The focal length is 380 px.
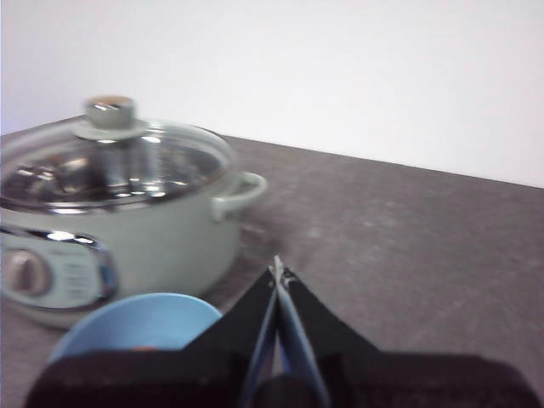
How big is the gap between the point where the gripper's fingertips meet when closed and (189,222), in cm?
21.2

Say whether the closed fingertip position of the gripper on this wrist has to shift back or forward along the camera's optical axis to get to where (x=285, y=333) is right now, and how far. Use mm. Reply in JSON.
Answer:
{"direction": "back", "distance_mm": 27}

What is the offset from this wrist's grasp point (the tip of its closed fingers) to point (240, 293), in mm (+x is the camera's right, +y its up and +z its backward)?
(-41, -72, -279)

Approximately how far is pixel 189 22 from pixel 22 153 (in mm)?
547

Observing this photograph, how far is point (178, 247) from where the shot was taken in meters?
0.33

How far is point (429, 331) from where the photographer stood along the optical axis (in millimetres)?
373

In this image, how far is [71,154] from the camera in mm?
437

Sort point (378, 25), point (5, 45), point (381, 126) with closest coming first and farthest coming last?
point (378, 25)
point (381, 126)
point (5, 45)

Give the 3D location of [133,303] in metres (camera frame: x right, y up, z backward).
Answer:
(-0.119, -0.082, -0.314)

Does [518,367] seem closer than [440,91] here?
Yes

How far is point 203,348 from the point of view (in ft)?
0.26

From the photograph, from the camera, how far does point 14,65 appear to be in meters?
1.08

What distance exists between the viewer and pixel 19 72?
3.568 ft

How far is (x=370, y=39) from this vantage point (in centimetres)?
70.1

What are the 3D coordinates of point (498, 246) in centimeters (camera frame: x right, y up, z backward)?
(29.1, -5.8, -51.0)

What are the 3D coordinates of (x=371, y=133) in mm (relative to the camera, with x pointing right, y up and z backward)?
(189, 142, -778)

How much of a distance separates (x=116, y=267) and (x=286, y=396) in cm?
26.0

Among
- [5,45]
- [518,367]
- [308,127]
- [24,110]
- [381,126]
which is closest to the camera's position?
[518,367]

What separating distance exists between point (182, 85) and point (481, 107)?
63.9cm

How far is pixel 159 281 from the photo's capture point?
1.088ft

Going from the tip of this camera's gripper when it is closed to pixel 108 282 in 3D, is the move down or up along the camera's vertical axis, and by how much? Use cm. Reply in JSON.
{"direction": "down", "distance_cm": 3.8}

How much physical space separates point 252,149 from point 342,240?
386 millimetres

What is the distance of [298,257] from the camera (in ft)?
1.56

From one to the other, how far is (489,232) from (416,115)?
0.28m

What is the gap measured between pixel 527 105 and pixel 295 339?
2.364 feet

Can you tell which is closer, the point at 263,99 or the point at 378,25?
the point at 378,25

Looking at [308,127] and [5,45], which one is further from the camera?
[5,45]
